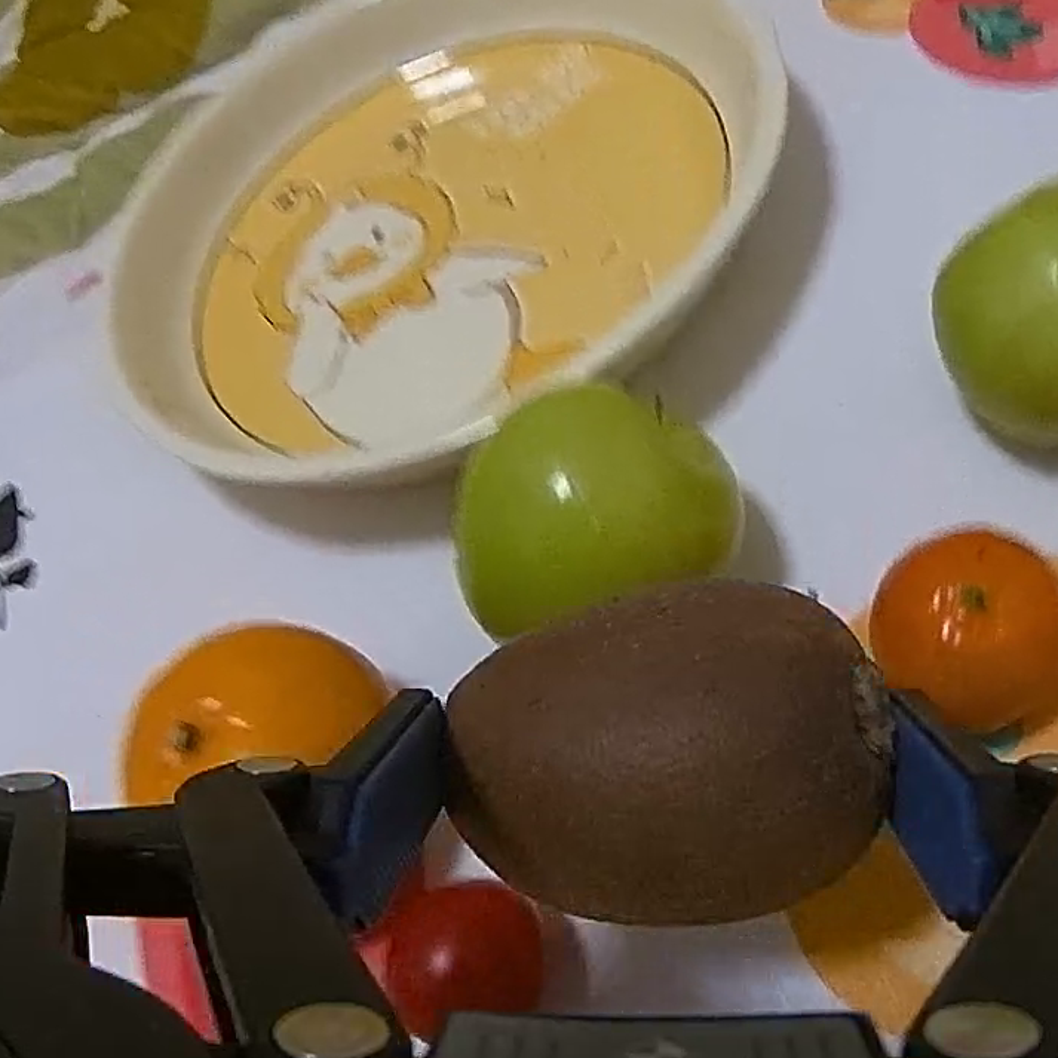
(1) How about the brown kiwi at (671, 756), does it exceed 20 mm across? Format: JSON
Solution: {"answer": true}
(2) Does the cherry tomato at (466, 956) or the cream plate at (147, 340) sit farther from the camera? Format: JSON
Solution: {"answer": "cream plate"}
